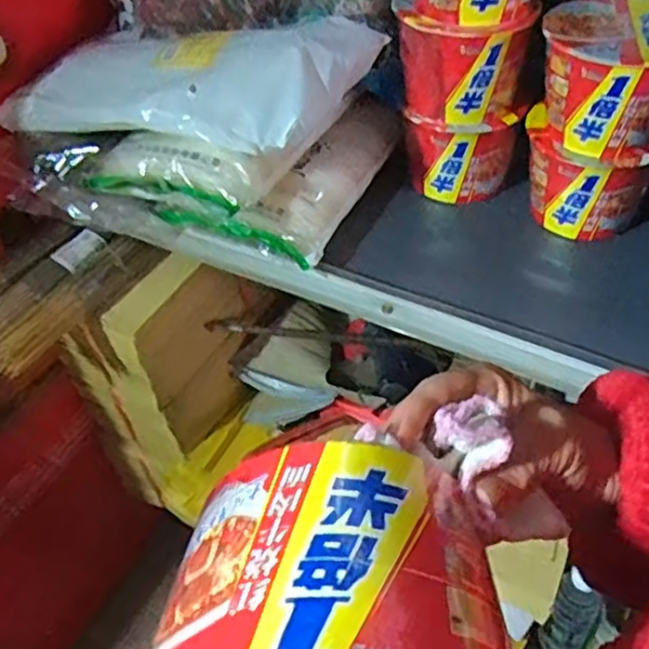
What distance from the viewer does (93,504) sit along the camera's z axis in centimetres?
115.6

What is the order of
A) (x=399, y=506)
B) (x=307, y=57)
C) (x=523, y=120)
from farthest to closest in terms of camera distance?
(x=523, y=120), (x=307, y=57), (x=399, y=506)

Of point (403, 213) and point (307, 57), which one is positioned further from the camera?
point (403, 213)

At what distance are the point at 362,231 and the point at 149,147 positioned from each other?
0.231m

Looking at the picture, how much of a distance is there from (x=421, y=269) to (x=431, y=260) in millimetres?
19

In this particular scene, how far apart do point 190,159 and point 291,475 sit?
1.598ft

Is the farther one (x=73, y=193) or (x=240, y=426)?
(x=240, y=426)

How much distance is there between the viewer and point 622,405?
333 millimetres

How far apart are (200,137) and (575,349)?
408 mm

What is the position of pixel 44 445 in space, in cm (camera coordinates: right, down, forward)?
(-41.1, 17.7, 107.7)

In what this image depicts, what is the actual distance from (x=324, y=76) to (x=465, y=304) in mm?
256

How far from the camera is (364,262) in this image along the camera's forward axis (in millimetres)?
710

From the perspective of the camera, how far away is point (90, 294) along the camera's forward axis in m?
0.851

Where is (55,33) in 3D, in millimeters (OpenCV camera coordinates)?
(-324, -352, 850)

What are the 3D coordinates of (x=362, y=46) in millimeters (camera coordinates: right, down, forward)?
(38, -280, 682)

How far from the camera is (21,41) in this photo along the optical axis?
817 mm

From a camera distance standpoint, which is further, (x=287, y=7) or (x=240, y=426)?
(x=240, y=426)

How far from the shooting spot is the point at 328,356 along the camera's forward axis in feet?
3.437

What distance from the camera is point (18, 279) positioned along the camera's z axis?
0.870 metres

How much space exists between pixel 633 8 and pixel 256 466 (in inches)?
24.25

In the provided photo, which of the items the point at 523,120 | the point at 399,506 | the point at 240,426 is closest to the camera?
the point at 399,506

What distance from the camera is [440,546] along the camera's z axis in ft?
0.785

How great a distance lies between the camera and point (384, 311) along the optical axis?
27.74 inches
